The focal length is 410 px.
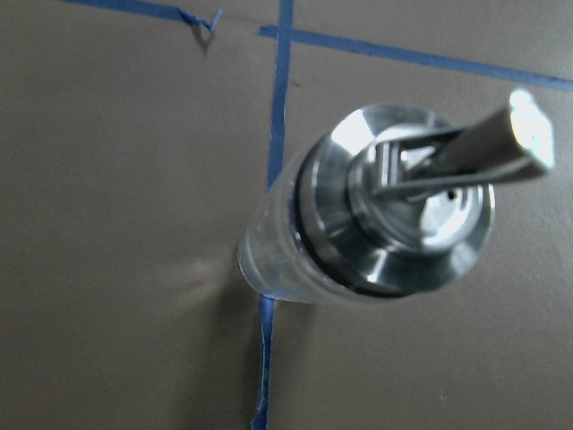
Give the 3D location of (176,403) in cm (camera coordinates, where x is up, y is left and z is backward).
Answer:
(-11.0, 6.4, -24.0)

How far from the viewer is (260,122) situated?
10.99 inches

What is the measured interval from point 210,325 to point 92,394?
0.07 metres

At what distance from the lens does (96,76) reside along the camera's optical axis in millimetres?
260

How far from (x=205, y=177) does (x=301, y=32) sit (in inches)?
5.04

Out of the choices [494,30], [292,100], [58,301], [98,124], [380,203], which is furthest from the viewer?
[494,30]

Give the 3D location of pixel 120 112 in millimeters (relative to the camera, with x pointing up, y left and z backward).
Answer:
(63, 105, -260)

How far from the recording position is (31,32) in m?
0.26

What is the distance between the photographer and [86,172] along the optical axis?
249 mm

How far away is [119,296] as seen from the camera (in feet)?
0.80

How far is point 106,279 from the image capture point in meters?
0.24

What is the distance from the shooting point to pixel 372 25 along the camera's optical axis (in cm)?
31.1

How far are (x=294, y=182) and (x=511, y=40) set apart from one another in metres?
0.31

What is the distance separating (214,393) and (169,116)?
173 mm

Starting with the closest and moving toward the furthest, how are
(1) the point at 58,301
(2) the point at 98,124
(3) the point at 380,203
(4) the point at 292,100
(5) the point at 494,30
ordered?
(3) the point at 380,203, (1) the point at 58,301, (2) the point at 98,124, (4) the point at 292,100, (5) the point at 494,30

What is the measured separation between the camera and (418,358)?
277 mm

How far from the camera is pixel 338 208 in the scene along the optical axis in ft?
0.36

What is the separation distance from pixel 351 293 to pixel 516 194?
252 millimetres

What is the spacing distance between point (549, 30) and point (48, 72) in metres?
0.39

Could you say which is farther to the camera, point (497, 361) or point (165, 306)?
point (497, 361)

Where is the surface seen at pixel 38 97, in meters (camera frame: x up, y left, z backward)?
(0.071, 0.151, -0.250)

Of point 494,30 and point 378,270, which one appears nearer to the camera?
point 378,270

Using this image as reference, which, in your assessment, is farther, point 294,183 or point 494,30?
point 494,30
